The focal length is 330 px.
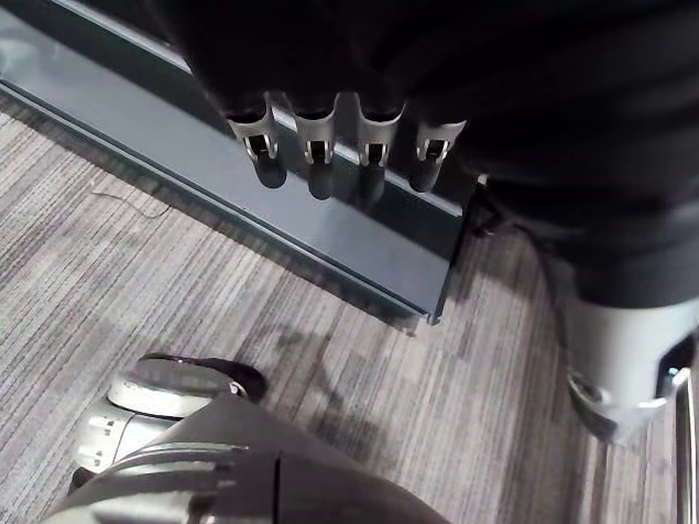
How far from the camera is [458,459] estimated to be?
1.932 feet

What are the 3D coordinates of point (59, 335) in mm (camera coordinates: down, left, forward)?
(105, 415, 494)

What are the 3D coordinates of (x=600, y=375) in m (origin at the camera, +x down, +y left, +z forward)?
(0.038, -0.084, 0.109)

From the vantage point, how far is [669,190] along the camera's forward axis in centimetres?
6.4

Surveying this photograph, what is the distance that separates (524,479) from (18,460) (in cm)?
78.9

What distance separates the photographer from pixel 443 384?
2.057ft

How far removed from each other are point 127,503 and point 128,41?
0.608 m

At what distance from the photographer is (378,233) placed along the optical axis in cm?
53.8

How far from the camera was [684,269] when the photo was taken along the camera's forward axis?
0.076 m

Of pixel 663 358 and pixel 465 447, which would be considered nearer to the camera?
pixel 663 358

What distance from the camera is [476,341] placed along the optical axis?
67.6 cm

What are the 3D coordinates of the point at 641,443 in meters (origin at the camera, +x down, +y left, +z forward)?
(0.398, -0.642, 0.709)

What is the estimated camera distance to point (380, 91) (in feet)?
0.295

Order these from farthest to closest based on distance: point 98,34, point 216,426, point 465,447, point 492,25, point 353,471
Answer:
point 465,447 > point 98,34 > point 216,426 > point 353,471 > point 492,25

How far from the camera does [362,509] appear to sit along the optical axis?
141 mm

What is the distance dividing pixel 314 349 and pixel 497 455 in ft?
1.292

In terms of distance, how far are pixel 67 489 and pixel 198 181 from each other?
442 millimetres

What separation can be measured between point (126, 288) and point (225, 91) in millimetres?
554

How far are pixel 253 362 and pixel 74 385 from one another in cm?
24.1

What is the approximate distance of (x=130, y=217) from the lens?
57.3cm

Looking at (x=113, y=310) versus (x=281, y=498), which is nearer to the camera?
(x=281, y=498)

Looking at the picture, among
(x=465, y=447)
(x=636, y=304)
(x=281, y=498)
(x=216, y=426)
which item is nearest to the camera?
(x=636, y=304)

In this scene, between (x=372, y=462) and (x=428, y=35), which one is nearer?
(x=428, y=35)
